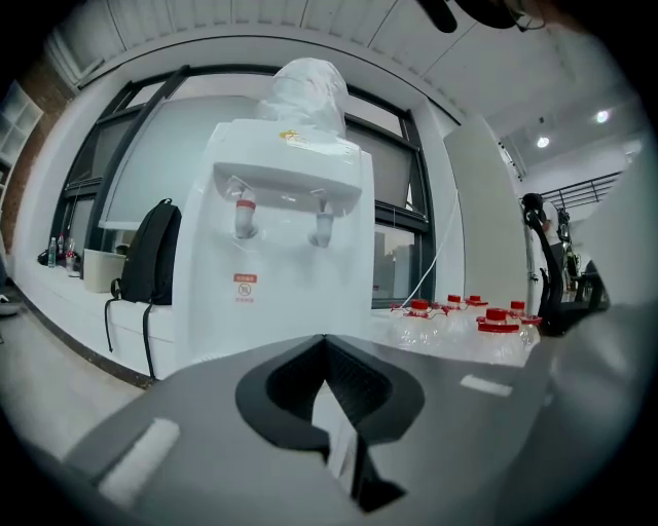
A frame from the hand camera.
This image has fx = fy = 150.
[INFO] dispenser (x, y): (x=288, y=256)
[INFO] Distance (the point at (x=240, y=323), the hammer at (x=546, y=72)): hammer not found
